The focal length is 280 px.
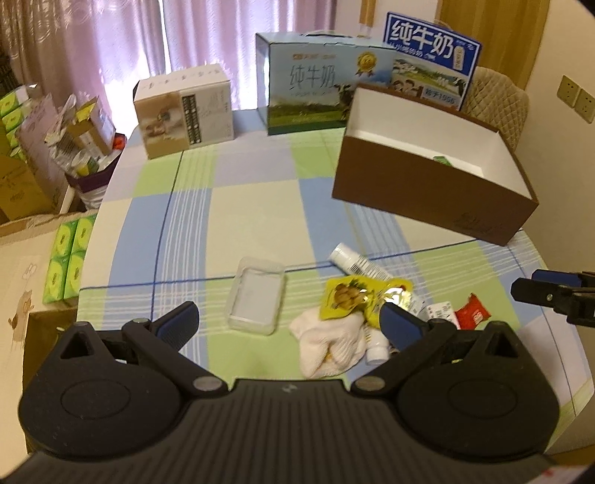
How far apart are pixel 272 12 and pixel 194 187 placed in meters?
1.15

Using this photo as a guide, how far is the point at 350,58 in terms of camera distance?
449 millimetres

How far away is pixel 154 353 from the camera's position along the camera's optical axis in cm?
7.1

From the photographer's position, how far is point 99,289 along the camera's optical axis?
318 mm

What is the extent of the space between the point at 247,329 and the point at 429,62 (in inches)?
25.28

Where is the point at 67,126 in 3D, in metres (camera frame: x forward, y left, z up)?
(0.697, 0.807, 0.403)

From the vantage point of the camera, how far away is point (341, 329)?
255 mm

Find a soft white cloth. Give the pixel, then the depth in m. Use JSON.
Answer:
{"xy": [327, 344], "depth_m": 0.248}

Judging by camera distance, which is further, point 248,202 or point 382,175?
point 248,202

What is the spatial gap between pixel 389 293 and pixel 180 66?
55.21 inches

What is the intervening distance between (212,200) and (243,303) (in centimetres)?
18.4

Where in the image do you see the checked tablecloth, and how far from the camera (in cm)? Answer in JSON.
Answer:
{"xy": [260, 179], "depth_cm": 46.3}

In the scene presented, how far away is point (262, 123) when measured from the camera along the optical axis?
0.58 meters

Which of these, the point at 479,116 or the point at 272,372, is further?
the point at 479,116

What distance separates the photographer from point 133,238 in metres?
0.37

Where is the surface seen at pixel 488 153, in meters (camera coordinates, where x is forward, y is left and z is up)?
(0.495, -0.448, 0.193)

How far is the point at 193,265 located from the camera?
0.35 meters

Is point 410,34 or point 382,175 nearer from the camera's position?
point 382,175

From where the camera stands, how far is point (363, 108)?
53.6cm
